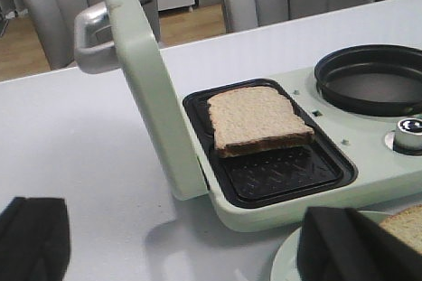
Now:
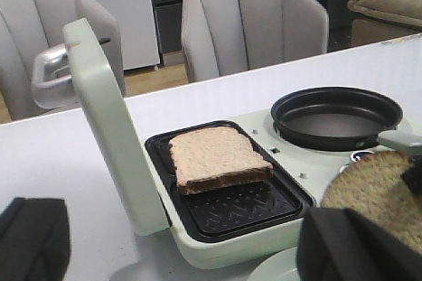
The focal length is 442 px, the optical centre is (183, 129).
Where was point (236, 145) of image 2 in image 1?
[276, 107]
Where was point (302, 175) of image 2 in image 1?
[344, 142]
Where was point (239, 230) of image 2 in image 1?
[277, 197]
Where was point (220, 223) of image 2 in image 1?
[258, 188]
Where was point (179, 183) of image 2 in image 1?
[217, 146]
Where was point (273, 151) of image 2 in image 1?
[315, 114]
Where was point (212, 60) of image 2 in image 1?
[252, 6]
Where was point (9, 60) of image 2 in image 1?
[45, 3]
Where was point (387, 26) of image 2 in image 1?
out of view
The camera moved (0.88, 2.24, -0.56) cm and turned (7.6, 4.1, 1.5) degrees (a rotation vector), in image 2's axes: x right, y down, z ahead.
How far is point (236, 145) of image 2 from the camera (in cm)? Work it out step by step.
Match in image 1: (276, 107)
Lens distortion: small
Corrected for the turn = (276, 107) rotated by (-7.6, -4.1, -1.5) degrees = (244, 164)
Parallax in y = 164 - 145 = 19 px
Pixels from centre = 164 - 129 = 35 px
Depth = (focal length * move down - pixels from centre * move ahead) / parallax = (442 * 2.24 - 35 * (-0.56)) / 19 = (990.08 - (-19.6)) / 19 = 1009.68 / 19 = 53.1 cm
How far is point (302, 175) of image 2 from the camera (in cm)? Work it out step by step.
Match in image 1: (344, 142)
Lens distortion: small
Corrected for the turn = (344, 142) rotated by (-7.6, -4.1, -1.5) degrees = (312, 196)
Parallax in y = 196 - 175 = 21 px
Pixels from centre = 196 - 129 = 67 px
Depth = (focal length * move down - pixels from centre * move ahead) / parallax = (442 * 2.24 - 67 * (-0.56)) / 21 = (990.08 - (-37.52)) / 21 = 1027.6 / 21 = 48.9 cm
